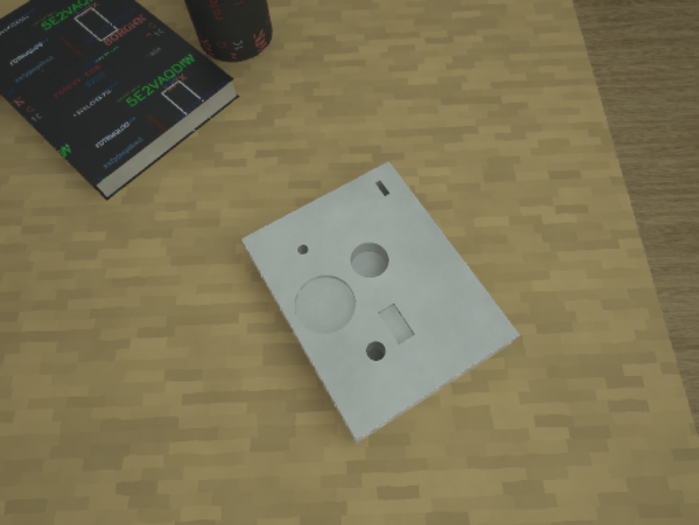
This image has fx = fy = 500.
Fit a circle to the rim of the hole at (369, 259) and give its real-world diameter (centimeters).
approximately 2.8 centimeters
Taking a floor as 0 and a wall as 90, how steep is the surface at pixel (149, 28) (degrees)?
approximately 0°
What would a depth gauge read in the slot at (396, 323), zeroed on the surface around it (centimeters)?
approximately 0.5 centimeters
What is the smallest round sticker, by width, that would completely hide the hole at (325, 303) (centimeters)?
approximately 4.3 centimeters
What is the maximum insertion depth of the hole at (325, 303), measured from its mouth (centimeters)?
approximately 0.5 centimeters
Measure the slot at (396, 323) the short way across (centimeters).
approximately 1.4 centimeters
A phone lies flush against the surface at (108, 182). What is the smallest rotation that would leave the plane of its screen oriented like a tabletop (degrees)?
approximately 89°
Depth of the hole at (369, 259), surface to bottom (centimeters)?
approximately 1.6 centimeters
